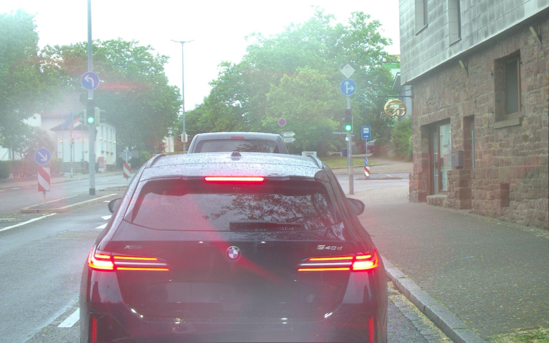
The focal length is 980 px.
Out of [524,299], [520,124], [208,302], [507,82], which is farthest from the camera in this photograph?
[507,82]

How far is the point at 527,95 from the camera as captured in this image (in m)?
18.2

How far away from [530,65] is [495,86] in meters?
2.23

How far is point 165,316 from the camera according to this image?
17.4 feet

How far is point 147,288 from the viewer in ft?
17.5

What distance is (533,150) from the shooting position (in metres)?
17.2

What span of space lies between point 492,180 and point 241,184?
1479 centimetres

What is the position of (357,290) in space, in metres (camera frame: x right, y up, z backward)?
(0.46, -0.66, -5.33)

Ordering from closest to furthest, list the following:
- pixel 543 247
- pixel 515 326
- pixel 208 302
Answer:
pixel 208 302 → pixel 515 326 → pixel 543 247

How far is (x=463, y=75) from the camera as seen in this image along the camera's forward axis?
2213cm

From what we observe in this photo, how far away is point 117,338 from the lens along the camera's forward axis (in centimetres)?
533

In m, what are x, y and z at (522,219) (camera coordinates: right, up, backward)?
(4.49, -0.91, -17.61)

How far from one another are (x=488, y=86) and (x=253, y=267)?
1552cm

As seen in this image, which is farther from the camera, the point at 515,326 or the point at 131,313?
the point at 515,326

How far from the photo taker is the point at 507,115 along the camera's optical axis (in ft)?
62.3

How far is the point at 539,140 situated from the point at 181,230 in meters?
12.6

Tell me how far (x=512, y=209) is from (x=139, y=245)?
1390 centimetres

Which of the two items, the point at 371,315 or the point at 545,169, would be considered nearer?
the point at 371,315

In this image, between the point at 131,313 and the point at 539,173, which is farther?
the point at 539,173

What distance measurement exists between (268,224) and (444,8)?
18.3 metres

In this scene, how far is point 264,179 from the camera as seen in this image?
5.29 metres

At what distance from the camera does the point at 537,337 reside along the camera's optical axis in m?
7.46

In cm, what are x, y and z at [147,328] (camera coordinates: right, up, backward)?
(-68, -86, -532)
